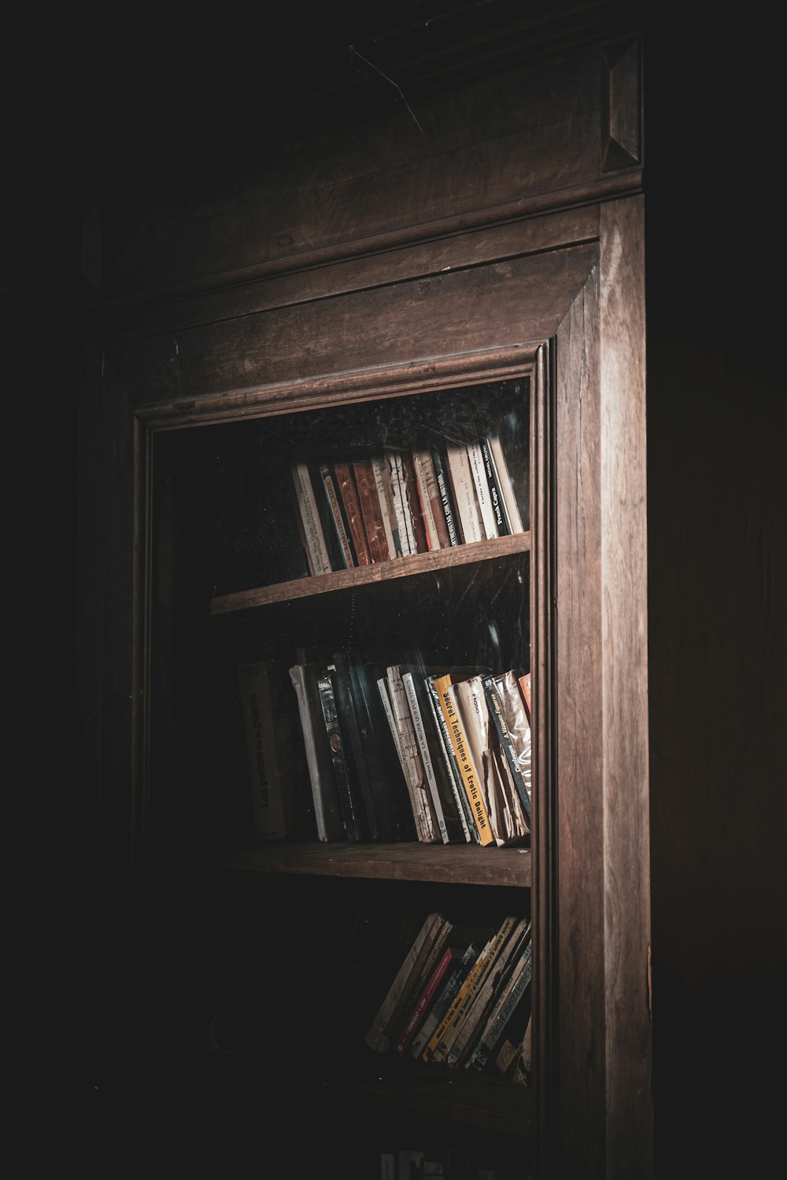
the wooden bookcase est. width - 0.69 metres
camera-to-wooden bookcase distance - 1.60 metres
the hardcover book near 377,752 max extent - 0.24 metres
